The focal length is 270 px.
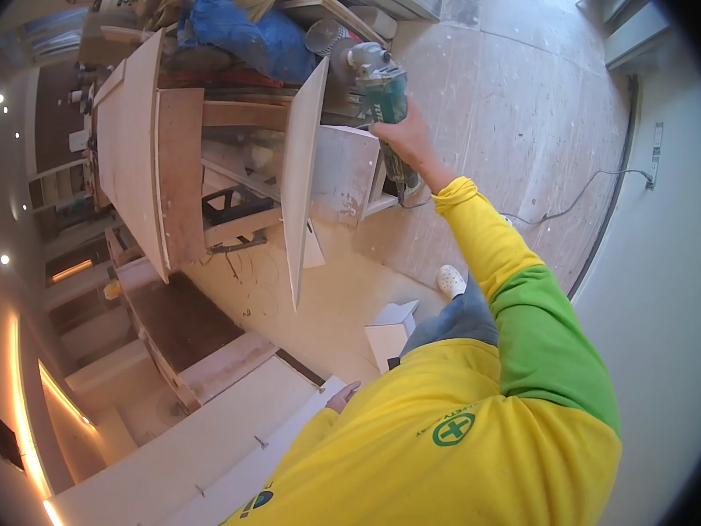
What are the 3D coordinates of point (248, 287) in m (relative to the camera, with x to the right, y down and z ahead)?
(-0.897, 0.212, 2.270)

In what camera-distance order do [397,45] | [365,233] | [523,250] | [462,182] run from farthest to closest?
[365,233] > [397,45] > [462,182] > [523,250]

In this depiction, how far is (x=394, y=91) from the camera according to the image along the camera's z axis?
34.1cm

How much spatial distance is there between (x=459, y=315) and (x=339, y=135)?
1.745 feet

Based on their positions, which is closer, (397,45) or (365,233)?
(397,45)

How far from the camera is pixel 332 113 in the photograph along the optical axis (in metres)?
1.289

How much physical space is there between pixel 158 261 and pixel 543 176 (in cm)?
184.7

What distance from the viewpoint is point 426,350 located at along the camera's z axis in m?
0.507

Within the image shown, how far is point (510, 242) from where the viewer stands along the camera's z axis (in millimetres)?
317

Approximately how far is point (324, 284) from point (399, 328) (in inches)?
27.14

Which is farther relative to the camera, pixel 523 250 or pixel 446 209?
pixel 446 209

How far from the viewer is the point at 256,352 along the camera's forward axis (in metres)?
2.288

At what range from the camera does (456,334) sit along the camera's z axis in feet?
1.699

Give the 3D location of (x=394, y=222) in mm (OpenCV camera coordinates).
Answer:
(214, -197, 1303)

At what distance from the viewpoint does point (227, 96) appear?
1645 mm

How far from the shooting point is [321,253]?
1634 millimetres

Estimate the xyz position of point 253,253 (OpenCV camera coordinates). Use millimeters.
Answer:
(-759, -75, 2033)

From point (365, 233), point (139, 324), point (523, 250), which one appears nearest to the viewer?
point (523, 250)

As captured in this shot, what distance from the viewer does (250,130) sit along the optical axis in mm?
1592

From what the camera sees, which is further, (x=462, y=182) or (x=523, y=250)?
(x=462, y=182)

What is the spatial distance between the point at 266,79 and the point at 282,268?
4.097 ft

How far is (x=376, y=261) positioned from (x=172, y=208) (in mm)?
1052

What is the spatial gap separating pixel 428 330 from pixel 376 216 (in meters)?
0.701
